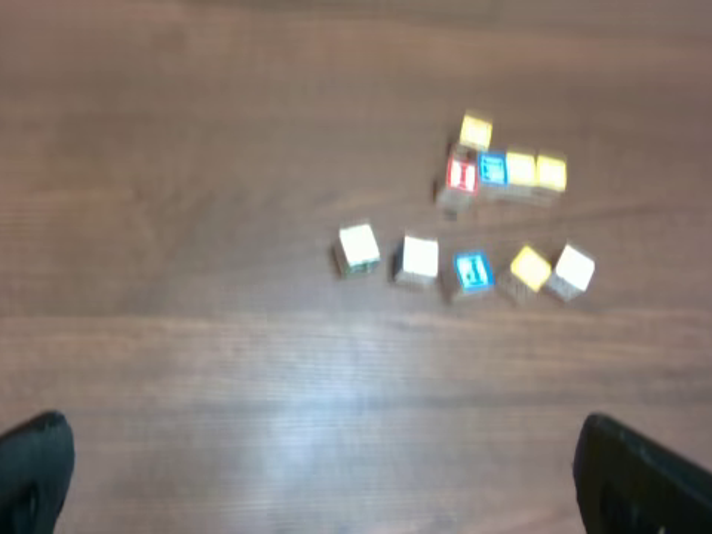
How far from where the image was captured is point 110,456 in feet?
1.098

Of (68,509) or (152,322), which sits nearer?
(68,509)

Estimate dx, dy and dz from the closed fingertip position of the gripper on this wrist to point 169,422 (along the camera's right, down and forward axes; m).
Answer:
(-0.132, 0.083, 0.258)

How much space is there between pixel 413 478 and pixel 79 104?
0.448 m

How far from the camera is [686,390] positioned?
45.8 centimetres

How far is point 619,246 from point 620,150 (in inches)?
4.91

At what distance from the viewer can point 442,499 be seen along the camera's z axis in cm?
37.6

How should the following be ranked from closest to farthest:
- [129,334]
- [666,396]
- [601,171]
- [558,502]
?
[129,334] < [558,502] < [666,396] < [601,171]

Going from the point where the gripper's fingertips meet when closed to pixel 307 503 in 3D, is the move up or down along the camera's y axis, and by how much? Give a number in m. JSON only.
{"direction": "down", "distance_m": 0.141}

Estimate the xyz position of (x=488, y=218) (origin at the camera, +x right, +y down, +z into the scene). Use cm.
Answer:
(12.9, -4.7, 48.4)

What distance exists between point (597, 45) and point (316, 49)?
1.167ft

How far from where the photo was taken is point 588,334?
0.459 meters

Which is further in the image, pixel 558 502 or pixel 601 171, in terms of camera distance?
pixel 601 171

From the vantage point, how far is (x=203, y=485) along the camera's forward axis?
0.342 meters

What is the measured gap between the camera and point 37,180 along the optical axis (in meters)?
0.400

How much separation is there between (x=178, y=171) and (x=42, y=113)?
141 mm

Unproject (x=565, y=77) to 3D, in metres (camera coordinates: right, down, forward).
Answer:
(0.245, -0.222, 0.584)

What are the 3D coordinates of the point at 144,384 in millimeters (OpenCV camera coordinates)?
(-163, 91, 358)

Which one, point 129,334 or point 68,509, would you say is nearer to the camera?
point 68,509

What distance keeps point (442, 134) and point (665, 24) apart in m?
0.390

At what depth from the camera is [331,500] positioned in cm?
35.8

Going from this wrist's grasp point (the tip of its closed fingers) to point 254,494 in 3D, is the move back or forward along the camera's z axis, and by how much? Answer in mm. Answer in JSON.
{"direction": "forward", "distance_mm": 252}

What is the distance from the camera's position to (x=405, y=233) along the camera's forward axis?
45.8cm

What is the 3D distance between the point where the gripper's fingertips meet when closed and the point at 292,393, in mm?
297

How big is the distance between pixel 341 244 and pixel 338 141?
0.128 meters

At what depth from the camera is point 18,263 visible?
14.60 inches

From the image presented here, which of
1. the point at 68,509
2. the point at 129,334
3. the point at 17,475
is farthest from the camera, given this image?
the point at 129,334
